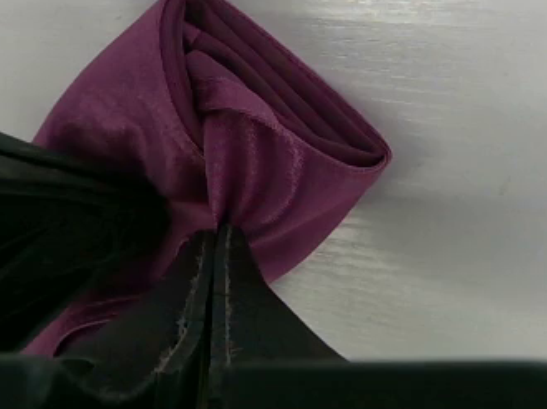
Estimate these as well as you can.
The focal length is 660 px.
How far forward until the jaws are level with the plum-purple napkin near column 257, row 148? I'd say 1.5 centimeters.
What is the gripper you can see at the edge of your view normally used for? It is used for grasping and moving objects.
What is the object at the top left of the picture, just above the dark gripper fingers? It is a folded piece of plum-purple cloth that looks like a napkin.
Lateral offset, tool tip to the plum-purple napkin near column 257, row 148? Around 0.9 centimeters right.
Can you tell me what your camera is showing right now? My camera shows a folded purple cloth lying on a pale, wood-grained surface, with the dark fingers of my gripper over it.
